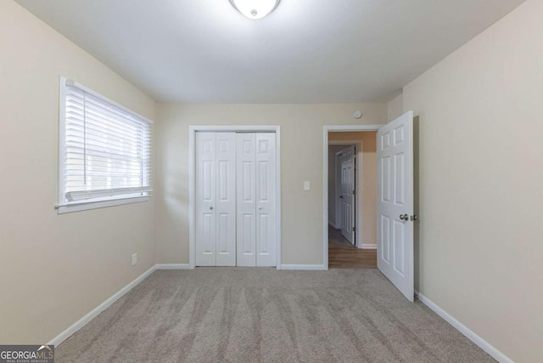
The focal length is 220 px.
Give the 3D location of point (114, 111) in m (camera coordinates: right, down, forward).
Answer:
(-1.66, -0.74, 2.38)

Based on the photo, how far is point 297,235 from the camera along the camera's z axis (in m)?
3.24

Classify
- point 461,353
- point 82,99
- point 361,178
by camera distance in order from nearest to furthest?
point 461,353, point 82,99, point 361,178

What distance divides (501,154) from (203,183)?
10.3 feet

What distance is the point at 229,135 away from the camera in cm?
331

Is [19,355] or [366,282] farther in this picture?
[366,282]

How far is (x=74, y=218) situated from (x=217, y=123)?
6.51ft

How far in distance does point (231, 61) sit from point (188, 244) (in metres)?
2.46

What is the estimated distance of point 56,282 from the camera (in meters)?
1.72

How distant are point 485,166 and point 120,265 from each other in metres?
3.51

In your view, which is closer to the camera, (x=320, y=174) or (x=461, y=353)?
(x=461, y=353)

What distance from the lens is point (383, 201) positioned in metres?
2.95

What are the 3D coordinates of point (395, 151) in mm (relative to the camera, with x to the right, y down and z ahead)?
(1434, -343, 2590)

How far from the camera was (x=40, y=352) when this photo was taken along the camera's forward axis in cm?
157

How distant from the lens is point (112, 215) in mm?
2334

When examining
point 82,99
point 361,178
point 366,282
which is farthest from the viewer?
point 361,178

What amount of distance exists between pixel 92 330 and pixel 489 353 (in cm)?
312

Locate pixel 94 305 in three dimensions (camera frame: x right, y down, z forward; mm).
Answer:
(-1642, 1150, 2084)

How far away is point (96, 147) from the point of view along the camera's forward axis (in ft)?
6.96

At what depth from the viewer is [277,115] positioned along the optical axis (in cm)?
325

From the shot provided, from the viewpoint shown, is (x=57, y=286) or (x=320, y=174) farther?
(x=320, y=174)

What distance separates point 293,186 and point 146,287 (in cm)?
224

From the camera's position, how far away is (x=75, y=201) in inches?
74.4
